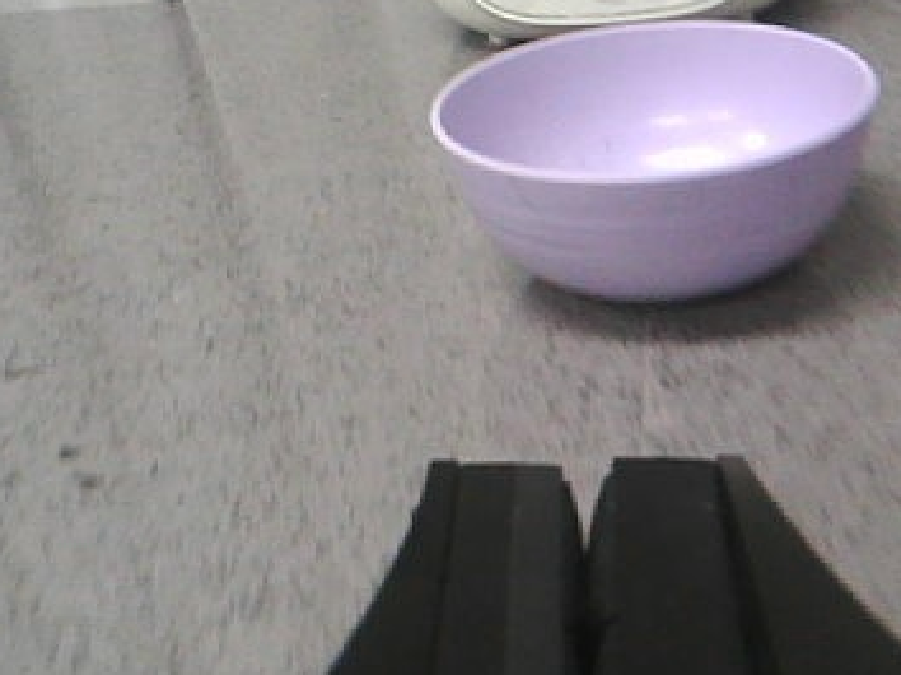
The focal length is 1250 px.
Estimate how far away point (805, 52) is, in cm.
41.2
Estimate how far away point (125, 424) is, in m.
0.349
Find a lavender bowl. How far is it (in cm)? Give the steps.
Pixel: (691, 205)
Edge pixels: (451, 160), (856, 160)
Apparent span = 856 - 451 = 405 px
Actual span ~ 11.2 cm
Distance = focal length * actual span / apparent span = 1250 * 11.2 / 405 = 34.6 cm
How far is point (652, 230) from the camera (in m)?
0.331
